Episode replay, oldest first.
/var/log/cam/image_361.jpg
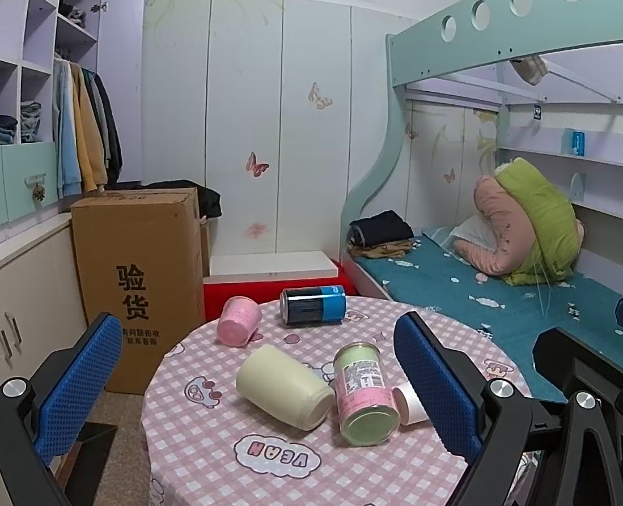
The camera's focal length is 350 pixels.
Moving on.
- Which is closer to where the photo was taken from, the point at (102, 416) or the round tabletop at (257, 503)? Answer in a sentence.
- Of the point at (102, 416) and the round tabletop at (257, 503), nearest the camera position is the round tabletop at (257, 503).
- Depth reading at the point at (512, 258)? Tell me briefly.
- The depth of the point at (512, 258) is 1.485 m.
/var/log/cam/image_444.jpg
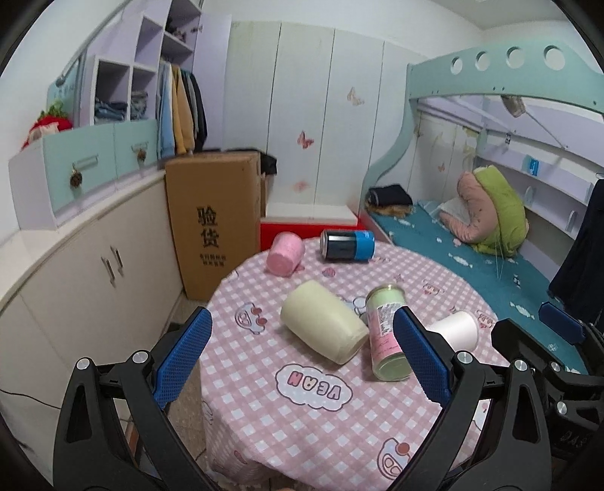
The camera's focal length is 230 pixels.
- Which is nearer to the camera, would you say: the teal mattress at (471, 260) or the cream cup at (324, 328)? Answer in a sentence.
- Between the cream cup at (324, 328) and the teal mattress at (471, 260), the nearer to the camera turns out to be the cream cup.
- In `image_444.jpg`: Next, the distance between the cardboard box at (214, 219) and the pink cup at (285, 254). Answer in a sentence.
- The cardboard box at (214, 219) and the pink cup at (285, 254) sit about 0.771 m from each other.
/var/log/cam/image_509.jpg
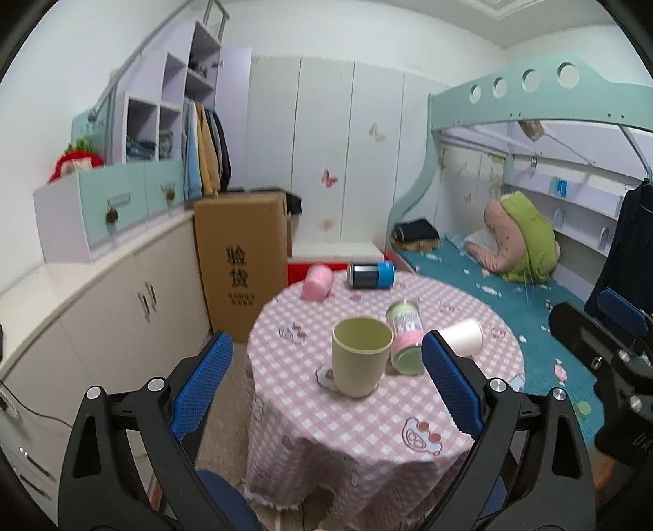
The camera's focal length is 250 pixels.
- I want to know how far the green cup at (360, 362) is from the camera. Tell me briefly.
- The depth of the green cup at (360, 362) is 0.285 m.
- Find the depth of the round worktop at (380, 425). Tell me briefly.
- The depth of the round worktop at (380, 425) is 0.281 m.
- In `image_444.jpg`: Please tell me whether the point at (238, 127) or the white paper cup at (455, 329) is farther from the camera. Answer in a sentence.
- Seen from the camera, of the point at (238, 127) and the white paper cup at (455, 329) the further one is the point at (238, 127).
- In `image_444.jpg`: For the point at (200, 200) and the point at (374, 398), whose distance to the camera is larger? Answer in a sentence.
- Of the point at (200, 200) and the point at (374, 398), the more remote from the camera is the point at (200, 200).
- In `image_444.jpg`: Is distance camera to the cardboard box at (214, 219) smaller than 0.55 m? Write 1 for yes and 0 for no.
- 0
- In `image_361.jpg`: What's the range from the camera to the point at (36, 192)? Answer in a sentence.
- The camera is separated from the point at (36, 192) by 0.904 m.
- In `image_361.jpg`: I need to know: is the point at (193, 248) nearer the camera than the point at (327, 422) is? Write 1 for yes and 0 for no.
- 0
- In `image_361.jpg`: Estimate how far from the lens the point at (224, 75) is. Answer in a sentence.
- The estimated depth of the point at (224, 75) from the camera is 1.630 m.
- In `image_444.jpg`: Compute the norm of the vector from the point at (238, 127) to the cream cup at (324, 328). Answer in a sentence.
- The estimated distance from the cream cup at (324, 328) to the point at (238, 127) is 1.647 m.
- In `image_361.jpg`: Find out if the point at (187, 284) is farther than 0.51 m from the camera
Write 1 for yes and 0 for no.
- 1
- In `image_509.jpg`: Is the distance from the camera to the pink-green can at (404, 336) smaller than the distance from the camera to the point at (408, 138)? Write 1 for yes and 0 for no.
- 1
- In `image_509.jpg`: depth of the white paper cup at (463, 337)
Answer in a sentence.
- The image puts the white paper cup at (463, 337) at a depth of 0.370 m.
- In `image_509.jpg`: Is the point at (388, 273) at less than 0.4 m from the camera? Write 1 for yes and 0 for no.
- 0
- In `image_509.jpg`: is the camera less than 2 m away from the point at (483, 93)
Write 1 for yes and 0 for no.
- 1
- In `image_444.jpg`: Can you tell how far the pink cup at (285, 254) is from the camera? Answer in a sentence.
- Seen from the camera, the pink cup at (285, 254) lies at a depth of 0.433 m.
